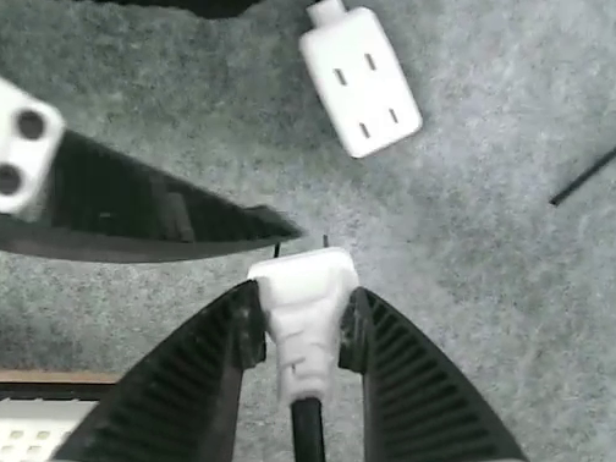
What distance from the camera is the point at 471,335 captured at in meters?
0.255

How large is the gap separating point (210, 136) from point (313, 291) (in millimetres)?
121

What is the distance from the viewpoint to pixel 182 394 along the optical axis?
9.2 centimetres

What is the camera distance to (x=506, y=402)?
0.268m

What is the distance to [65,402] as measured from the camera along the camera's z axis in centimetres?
25.1

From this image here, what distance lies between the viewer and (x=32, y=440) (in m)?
0.243

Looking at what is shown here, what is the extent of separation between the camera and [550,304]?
25.1 centimetres

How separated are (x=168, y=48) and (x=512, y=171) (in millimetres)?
147

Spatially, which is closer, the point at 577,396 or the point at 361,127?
the point at 361,127

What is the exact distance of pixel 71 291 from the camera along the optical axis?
0.239 metres

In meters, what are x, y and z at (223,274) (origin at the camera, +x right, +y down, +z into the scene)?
(-0.036, 0.019, 0.239)

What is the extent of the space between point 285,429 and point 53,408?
10.3cm

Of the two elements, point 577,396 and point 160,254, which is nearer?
point 160,254

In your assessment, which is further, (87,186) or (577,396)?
(577,396)

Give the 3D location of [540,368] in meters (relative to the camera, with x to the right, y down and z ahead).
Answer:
(0.112, 0.066, 0.262)

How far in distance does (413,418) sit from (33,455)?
21.8 cm

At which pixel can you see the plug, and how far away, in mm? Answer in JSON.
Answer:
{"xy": [301, 281], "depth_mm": 117}

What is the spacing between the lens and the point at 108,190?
105 millimetres
